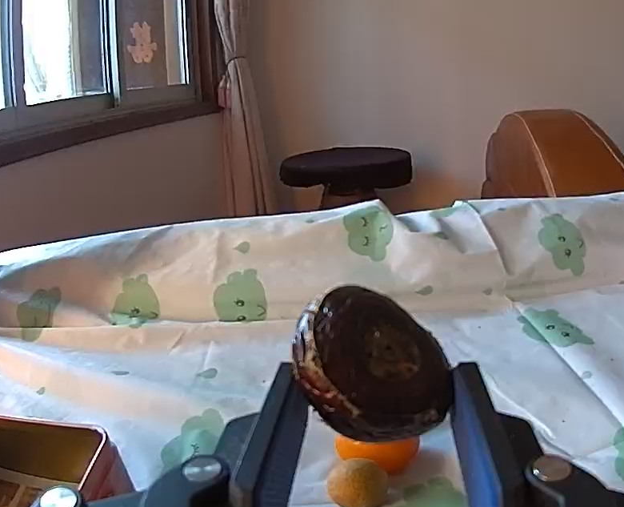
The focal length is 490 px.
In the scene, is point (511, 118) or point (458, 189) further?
point (458, 189)

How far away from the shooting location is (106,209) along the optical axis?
1.63 metres

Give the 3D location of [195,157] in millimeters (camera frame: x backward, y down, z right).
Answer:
(-2175, -435, -540)

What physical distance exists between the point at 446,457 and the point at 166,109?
6.448 ft

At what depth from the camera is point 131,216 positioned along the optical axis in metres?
1.76

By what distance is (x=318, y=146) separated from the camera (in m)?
2.60

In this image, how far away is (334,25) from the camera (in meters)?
2.36

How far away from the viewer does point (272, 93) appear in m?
2.56

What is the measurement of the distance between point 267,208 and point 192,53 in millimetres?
871

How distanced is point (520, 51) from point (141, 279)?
233.2 centimetres

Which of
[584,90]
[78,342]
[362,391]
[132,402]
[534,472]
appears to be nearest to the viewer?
[534,472]

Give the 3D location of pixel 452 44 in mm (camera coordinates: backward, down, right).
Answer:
(-2227, -1055, 681)

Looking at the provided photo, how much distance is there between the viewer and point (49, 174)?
136.2 centimetres

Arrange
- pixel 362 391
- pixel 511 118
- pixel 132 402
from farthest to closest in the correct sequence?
pixel 511 118 → pixel 132 402 → pixel 362 391

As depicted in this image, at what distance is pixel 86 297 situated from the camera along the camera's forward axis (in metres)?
0.40

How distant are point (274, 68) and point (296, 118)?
0.31 meters

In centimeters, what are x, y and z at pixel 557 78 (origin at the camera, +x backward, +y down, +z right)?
(-211.9, -89.1, 120.7)

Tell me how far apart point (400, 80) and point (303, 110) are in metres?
0.54

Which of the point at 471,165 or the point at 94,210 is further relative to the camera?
the point at 471,165

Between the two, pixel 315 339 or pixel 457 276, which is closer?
pixel 315 339

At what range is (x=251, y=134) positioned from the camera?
7.743ft

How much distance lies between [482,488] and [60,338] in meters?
0.37

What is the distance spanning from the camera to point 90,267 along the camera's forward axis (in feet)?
1.35
